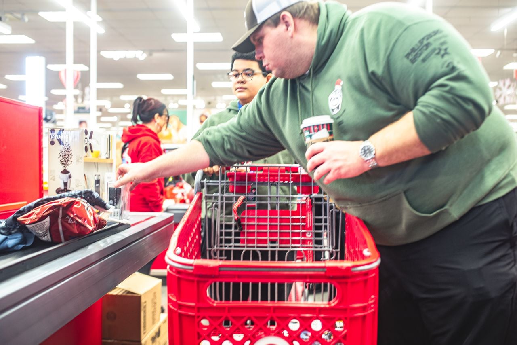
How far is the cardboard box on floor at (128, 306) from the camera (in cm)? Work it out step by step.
Endpoints: (136, 272), (136, 342)
Physical span ≈ 35.0 cm
Apparent span = 342 − 272 = 70 px
Focal length ≈ 400 px
Depth = focal length × physical span / apparent span = 400 × 35.0 / 70 = 200.0 cm
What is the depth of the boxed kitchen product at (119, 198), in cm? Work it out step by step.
Endpoints: (112, 181), (112, 218)
Physical span ≈ 15.5 cm
Apparent span = 218 − 181 = 37 px
Depth = focal length × physical span / apparent span = 400 × 15.5 / 37 = 167.6 cm
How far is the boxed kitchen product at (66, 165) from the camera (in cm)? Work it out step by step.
Endpoints: (67, 128), (66, 191)
Physical span ≈ 28.4 cm
Apparent span = √((67 − 66)² + (191 − 128)²) = 63 px
Depth = focal length × physical span / apparent span = 400 × 28.4 / 63 = 180.3 cm
